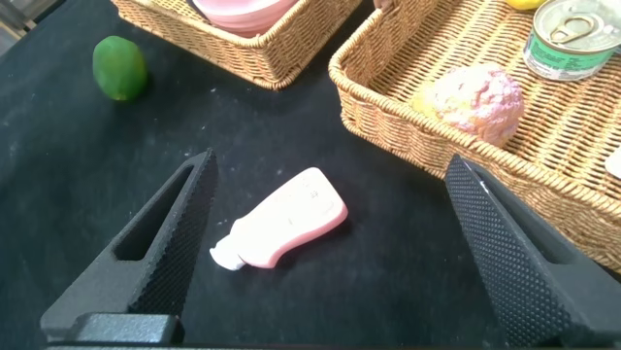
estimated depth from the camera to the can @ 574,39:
24 centimeters
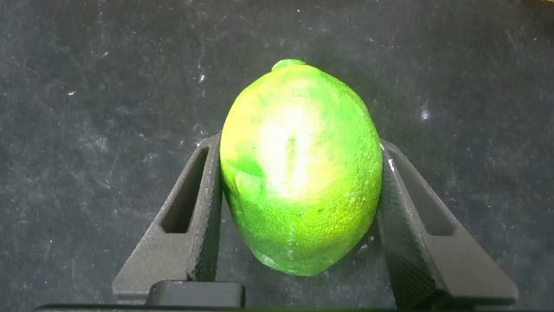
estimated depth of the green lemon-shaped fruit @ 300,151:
9 centimeters
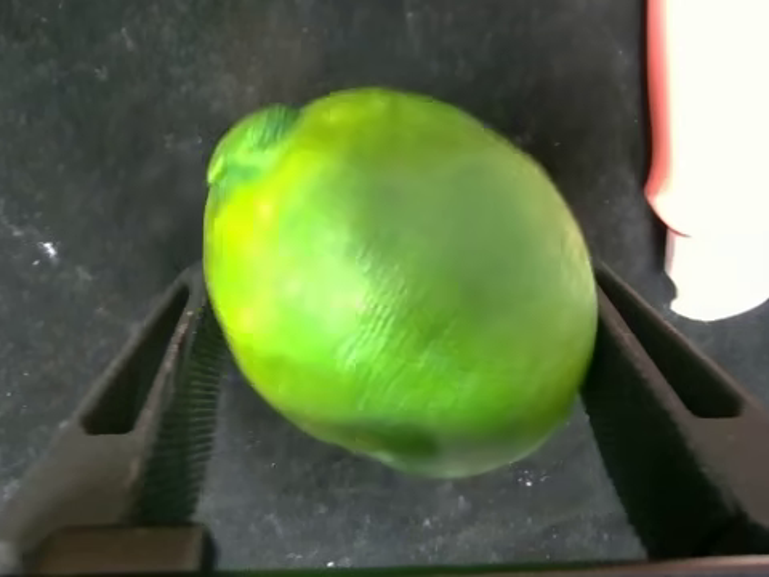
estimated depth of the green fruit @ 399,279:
7 centimeters
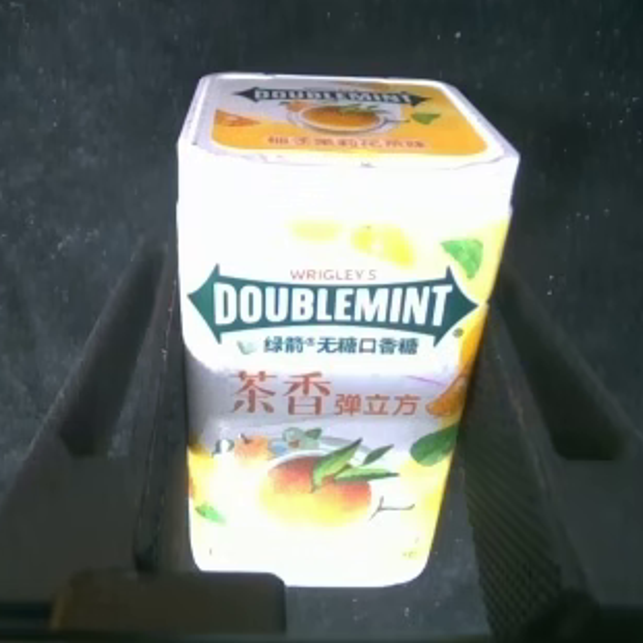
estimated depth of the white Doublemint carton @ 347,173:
8 centimeters
